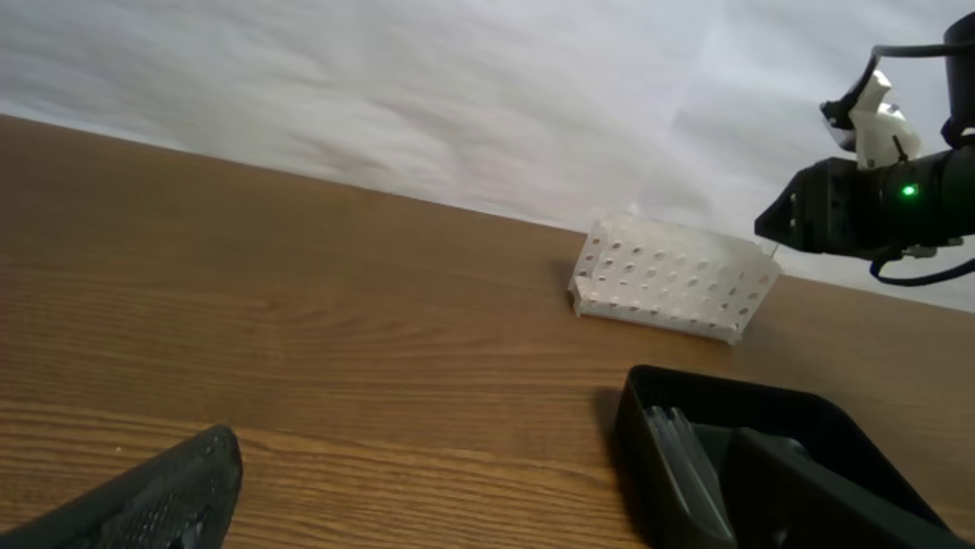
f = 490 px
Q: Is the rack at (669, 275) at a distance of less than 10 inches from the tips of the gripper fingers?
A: No
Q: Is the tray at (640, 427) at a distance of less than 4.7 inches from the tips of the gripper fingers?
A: No
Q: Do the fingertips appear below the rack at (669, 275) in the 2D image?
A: Yes
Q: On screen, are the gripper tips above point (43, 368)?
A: No
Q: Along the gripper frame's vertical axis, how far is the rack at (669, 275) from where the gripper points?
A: 5.5 inches down
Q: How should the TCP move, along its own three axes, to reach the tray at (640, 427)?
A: 4.0 inches right, 6.2 inches down, 7.0 inches forward
